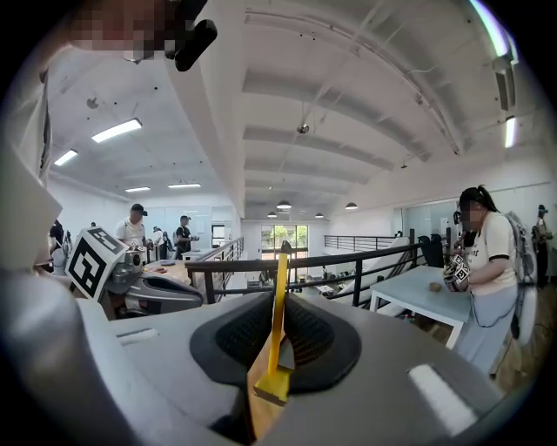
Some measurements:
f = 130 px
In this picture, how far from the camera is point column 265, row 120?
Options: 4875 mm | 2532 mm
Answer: 2532 mm
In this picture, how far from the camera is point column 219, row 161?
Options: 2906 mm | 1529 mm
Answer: 1529 mm
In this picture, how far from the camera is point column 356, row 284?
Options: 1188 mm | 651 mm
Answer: 1188 mm
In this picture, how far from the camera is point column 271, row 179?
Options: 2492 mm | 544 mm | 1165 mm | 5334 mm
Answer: 5334 mm
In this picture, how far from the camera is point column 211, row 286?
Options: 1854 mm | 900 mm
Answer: 900 mm
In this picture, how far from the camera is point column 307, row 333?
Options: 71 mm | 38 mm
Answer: 71 mm
